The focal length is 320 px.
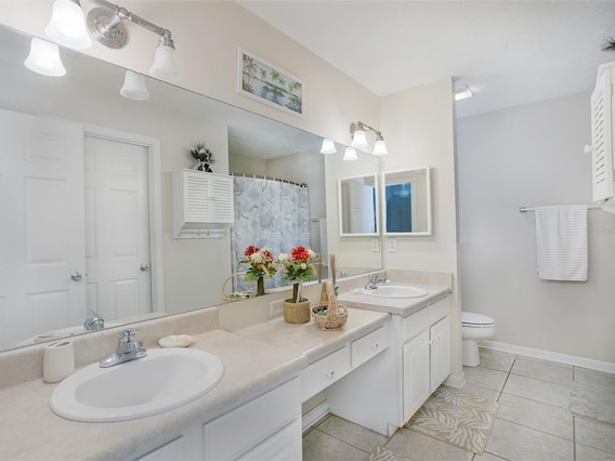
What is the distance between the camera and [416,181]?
8.98 feet

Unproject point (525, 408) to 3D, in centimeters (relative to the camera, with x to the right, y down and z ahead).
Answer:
(152, 125, 229)

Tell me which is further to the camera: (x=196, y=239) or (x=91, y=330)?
(x=196, y=239)

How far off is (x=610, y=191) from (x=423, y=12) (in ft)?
4.30

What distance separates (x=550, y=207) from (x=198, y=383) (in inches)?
133

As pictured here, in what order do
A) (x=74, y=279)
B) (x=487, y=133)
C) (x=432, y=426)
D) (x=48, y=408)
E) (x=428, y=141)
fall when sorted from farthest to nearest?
(x=487, y=133) > (x=428, y=141) > (x=432, y=426) > (x=74, y=279) > (x=48, y=408)

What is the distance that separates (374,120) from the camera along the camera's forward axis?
9.39 feet

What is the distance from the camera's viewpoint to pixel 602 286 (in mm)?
2898

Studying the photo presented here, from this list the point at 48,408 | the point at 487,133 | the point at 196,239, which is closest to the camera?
the point at 48,408

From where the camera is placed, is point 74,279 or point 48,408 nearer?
point 48,408

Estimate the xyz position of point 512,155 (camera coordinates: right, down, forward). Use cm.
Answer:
(206, -76, 329)

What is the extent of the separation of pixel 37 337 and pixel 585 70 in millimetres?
3775

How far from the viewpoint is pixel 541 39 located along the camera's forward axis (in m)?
2.11

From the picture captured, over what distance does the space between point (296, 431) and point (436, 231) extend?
2051 mm

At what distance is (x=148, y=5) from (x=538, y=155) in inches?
136

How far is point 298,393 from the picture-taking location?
3.62 feet

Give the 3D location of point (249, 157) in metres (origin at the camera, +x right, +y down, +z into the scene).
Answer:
(-0.32, -0.41, 1.74)

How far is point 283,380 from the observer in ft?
3.45

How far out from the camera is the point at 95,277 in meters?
1.13

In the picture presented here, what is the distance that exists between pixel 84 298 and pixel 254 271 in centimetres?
76

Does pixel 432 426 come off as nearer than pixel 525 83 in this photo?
Yes

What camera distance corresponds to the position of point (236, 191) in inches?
64.9

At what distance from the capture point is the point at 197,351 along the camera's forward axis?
44.2 inches
